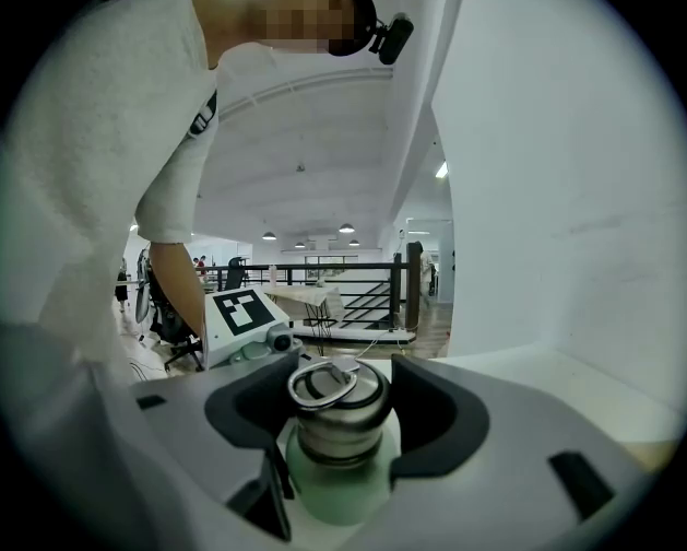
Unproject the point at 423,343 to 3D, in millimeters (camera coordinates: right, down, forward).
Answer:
(1059, 910, 1976)

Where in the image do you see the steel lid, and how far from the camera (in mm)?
(340, 405), 76 mm

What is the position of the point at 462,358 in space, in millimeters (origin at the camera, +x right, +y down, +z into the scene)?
(265, 185, 298)

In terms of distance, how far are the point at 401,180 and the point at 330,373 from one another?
2.57 metres

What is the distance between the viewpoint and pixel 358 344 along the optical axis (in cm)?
203.7

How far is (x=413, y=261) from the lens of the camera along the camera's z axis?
202.3 centimetres

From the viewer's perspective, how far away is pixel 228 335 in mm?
109

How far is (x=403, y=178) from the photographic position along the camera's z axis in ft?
6.58

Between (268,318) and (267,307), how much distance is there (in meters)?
0.01

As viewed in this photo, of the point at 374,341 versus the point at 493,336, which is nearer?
the point at 493,336

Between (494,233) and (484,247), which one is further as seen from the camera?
(484,247)

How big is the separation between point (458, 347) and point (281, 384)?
3.321ft

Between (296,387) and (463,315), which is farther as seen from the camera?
(463,315)

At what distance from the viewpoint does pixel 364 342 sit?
2075 millimetres

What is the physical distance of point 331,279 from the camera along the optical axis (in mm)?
2425

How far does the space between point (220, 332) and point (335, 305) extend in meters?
1.66

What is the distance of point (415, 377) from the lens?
74 mm

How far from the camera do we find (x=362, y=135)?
2626 millimetres
